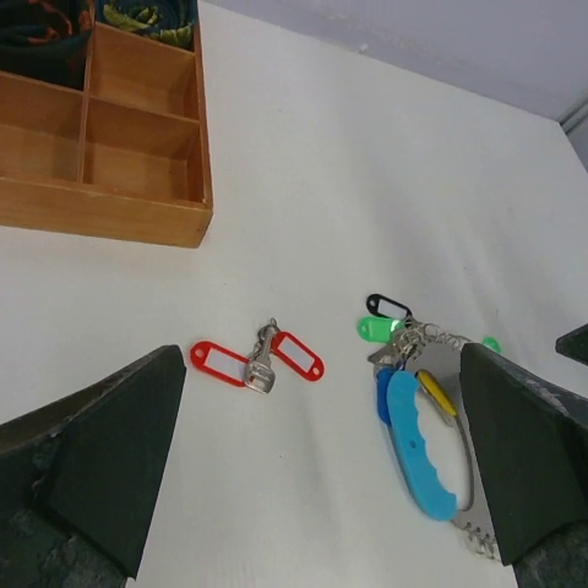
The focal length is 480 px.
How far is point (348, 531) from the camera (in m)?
0.32
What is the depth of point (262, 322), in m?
0.37
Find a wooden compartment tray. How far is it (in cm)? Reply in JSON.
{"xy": [105, 159], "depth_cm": 37.4}
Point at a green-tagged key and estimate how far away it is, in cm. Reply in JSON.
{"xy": [375, 330], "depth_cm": 41.5}
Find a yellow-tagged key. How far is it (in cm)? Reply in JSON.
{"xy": [426, 380], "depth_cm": 40.6}
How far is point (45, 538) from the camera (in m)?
0.07
